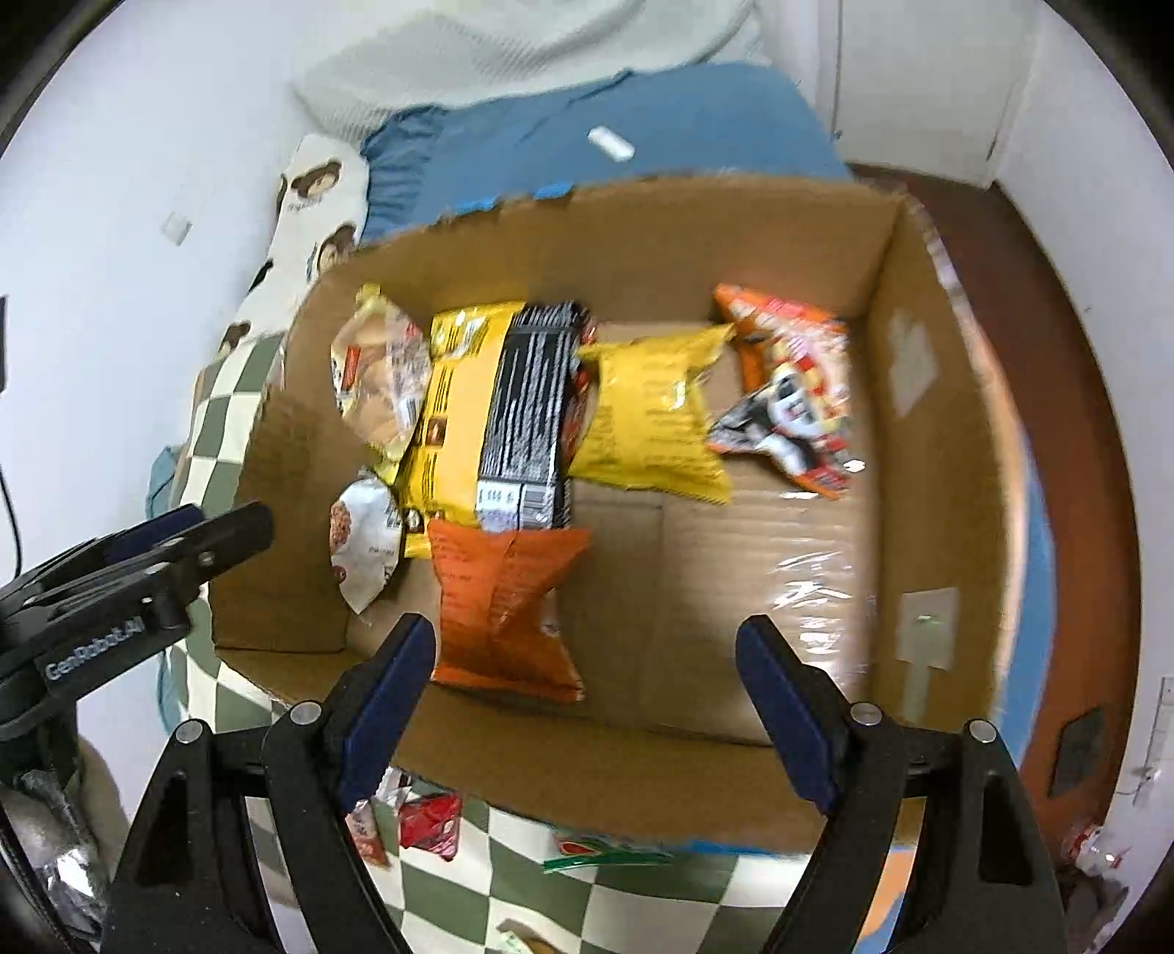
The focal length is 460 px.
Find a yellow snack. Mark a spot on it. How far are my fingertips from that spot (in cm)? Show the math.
Where the fingertips would meet: at (585, 622), depth: about 12.9 cm
Yellow snack: at (646, 432), depth: about 20.4 cm
Forward = object depth - fingertip depth = 20.4 - 12.9 = 7.5 cm
Right of the fingertips: about 2.8 cm
Down from the fingertips: about -6.6 cm
Distance = sqrt(forward^2 + right^2 + down^2) = sqrt(7.5^2 + 2.8^2 + (-6.6)^2) = 10.4 cm
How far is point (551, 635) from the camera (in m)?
0.216
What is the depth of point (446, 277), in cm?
24.1
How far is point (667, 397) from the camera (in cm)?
19.7
